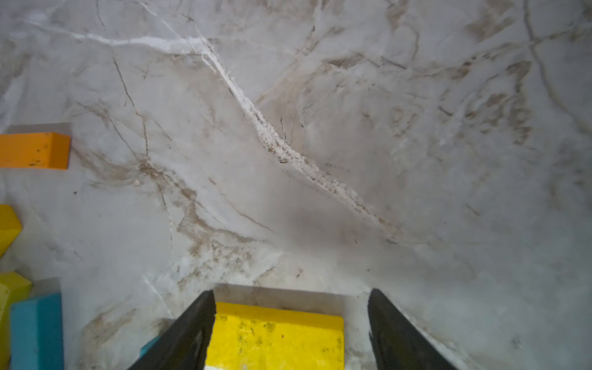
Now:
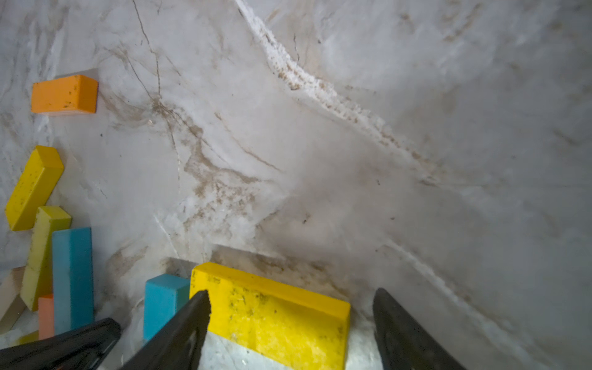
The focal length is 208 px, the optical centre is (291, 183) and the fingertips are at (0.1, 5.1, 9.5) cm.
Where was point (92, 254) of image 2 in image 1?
[62, 323]
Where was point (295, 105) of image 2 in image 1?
[285, 176]
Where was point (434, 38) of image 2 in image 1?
[388, 134]
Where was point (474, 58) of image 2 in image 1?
[415, 151]
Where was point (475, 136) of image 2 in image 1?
[420, 207]
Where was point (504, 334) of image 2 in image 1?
[450, 352]
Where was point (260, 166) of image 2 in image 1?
[255, 228]
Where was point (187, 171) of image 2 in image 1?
[180, 231]
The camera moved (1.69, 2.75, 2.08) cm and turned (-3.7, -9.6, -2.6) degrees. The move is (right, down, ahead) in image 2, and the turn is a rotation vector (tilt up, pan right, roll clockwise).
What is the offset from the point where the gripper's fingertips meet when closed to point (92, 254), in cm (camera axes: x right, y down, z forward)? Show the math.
Match in image 1: (62, 323)
Lens distortion: small
Corrected for the turn = (62, 323) rotated by (3.7, 9.6, 2.6) degrees = (129, 278)
Shift in x = 129 - 92 = 37 px
Pixels from centre = 129 - 291 = -162 px
Depth = (focal length * move right - pixels from centre * move ahead) / shift = (208 * 1.69 - (-162) * 2.08) / 37 = (351.52 - (-336.96)) / 37 = 688.48 / 37 = 18.6 cm
Right of the camera ~ -18.0 cm
Down from the camera ~ 6.0 cm
Offset = (right, down, depth) - fingertips = (-18.0, 6.0, 18.6) - (0.1, 5.1, 9.5) = (-18.1, 0.9, 9.1) cm
If I closed now, would that point be between the fingertips? no
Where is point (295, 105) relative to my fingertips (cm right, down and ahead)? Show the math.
Match in image 1: (285, 176)
Lens distortion: small, but non-square pixels can throw off triangulation
Depth ~ 11.6 cm
Right of the camera ~ 0.2 cm
Down from the camera ~ -4.1 cm
Offset = (right, down, depth) - fingertips = (0.2, -4.1, 11.6) - (0.1, 5.1, 9.5) = (0.1, -9.2, 2.1) cm
If I closed now, would that point be between the fingertips? no
